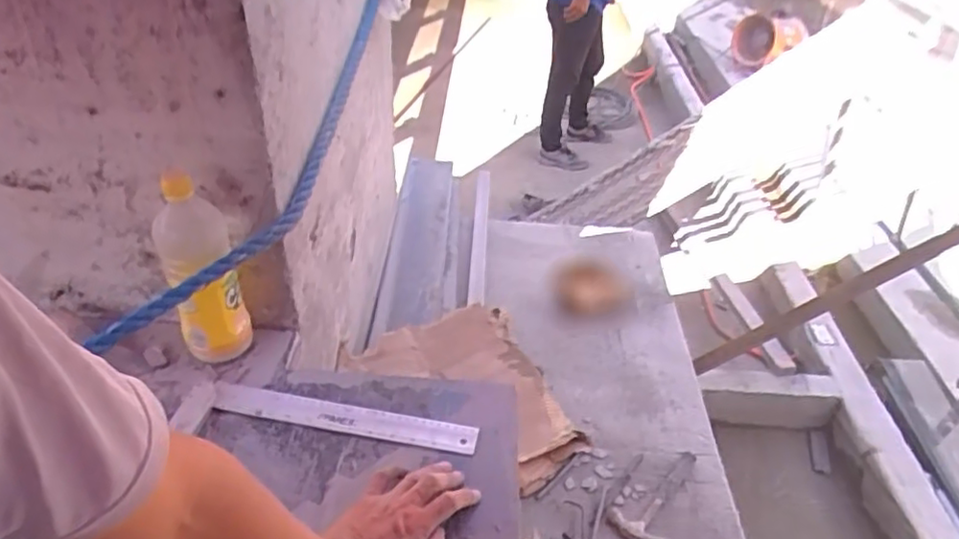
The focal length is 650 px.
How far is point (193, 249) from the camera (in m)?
0.753
